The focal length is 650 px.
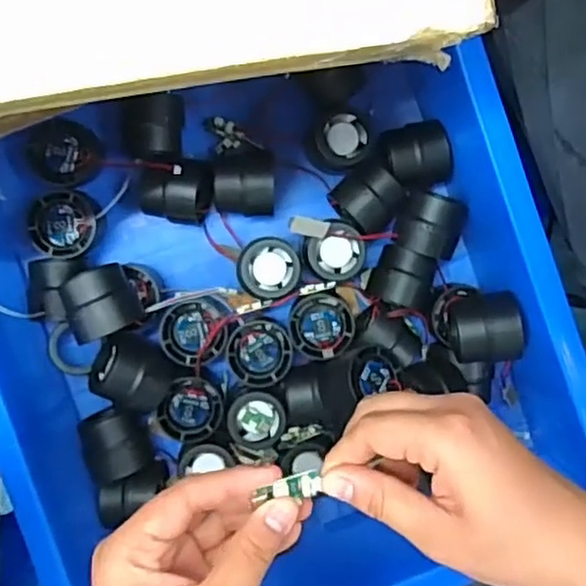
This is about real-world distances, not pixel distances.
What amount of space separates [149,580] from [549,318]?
33.4 centimetres

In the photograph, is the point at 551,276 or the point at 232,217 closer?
the point at 551,276

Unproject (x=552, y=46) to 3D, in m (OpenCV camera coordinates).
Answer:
(0.172, -0.164, 0.413)

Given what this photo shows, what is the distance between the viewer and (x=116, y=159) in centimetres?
54.5

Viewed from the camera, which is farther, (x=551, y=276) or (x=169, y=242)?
(x=169, y=242)

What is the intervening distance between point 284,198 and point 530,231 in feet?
0.70

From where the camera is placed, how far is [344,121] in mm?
527

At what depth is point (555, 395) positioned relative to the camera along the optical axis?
0.51 meters

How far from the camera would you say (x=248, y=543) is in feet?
0.92

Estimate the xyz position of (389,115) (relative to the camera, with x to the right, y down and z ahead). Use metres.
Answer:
(0.087, -0.160, 0.568)

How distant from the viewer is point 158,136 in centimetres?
51.8

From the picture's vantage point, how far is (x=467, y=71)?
0.45 metres

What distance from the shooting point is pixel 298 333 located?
0.53m

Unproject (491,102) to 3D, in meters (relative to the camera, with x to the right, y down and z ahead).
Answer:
(0.142, -0.138, 0.452)

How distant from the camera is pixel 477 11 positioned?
0.894 feet

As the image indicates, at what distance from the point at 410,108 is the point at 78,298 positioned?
12.71 inches

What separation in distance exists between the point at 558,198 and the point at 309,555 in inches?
13.78

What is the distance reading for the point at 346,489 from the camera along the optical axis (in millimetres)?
293

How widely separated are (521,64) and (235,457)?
37.7 cm

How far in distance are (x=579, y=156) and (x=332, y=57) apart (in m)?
0.25
